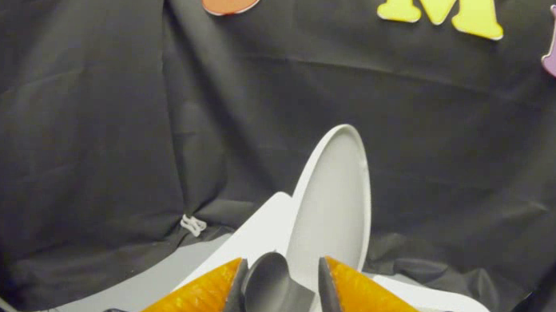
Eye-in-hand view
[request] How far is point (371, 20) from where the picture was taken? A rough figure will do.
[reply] About 27 inches
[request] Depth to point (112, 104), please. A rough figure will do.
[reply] About 34 inches
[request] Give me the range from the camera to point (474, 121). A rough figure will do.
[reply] About 26 inches
